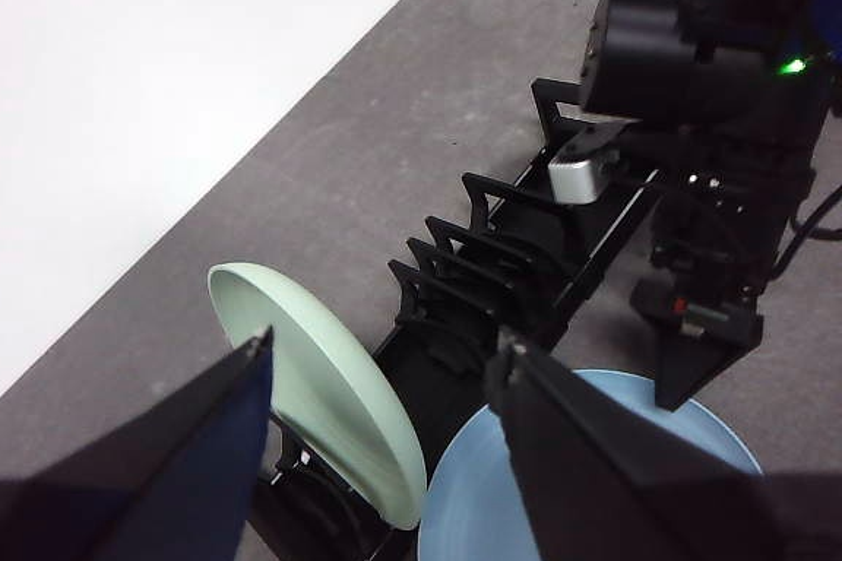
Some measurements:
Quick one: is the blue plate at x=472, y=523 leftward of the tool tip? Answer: No
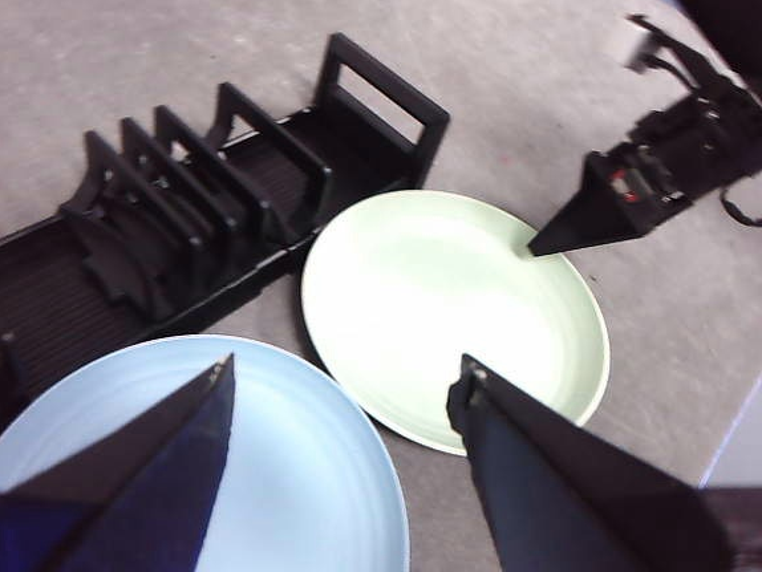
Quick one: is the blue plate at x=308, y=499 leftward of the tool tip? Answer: Yes
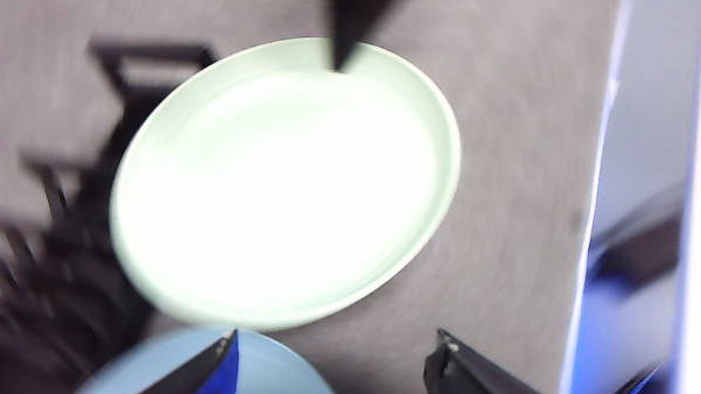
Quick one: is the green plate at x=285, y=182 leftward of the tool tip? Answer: Yes
